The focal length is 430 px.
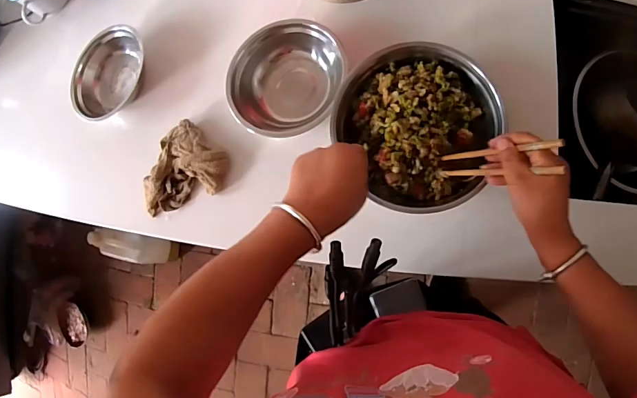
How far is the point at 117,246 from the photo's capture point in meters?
1.21

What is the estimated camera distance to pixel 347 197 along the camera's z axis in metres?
0.40

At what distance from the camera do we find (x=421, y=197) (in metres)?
0.53

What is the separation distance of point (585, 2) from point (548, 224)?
0.47 m

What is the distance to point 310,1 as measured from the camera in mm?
618

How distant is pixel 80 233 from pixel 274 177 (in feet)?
4.33

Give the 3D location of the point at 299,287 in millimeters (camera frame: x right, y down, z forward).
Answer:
(-65, 287, 1354)

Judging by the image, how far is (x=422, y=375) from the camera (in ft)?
1.00

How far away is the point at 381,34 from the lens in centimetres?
58.3

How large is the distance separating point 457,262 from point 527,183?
7.93 inches

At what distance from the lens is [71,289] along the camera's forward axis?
150.5cm

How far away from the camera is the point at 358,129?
0.56 meters

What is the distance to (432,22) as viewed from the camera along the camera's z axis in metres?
0.58

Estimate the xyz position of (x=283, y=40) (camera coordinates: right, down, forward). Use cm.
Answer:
(-5.3, -21.7, 55.9)

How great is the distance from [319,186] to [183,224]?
413mm

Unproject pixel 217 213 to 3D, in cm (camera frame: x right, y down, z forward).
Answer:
(-15.7, 2.3, 64.6)

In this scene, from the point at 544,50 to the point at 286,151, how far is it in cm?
41.1
